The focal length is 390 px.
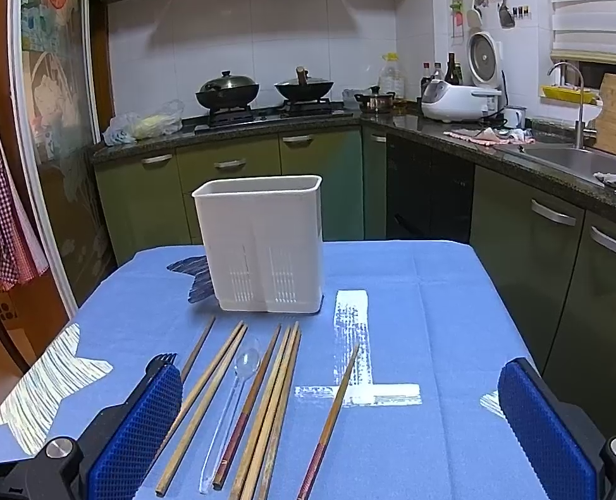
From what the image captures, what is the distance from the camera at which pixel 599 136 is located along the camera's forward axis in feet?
3.250

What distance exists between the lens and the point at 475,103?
1429 millimetres

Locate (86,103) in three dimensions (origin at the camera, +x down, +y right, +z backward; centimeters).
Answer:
(-72.0, -110.0, -160.5)

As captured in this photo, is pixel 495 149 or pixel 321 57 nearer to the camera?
pixel 495 149

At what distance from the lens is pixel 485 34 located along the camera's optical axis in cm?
136.8

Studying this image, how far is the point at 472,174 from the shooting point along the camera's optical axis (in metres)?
1.025

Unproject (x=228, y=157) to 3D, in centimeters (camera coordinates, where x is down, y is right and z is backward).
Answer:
(-42.6, -36.7, -173.4)

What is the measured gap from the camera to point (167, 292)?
1.838ft

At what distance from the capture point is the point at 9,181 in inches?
39.39

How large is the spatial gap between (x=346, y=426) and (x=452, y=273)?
0.316 m

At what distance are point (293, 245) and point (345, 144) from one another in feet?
4.898

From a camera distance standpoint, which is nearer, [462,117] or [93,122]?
[462,117]

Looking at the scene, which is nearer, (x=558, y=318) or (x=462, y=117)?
(x=558, y=318)

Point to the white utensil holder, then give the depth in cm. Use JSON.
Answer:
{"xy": [262, 248], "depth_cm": 45.0}

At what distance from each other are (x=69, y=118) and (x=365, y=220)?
153.1 centimetres

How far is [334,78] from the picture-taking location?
7.322 feet

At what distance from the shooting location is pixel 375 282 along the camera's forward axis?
0.539 metres

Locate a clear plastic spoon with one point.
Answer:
[238, 399]

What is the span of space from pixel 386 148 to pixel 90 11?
5.523 feet
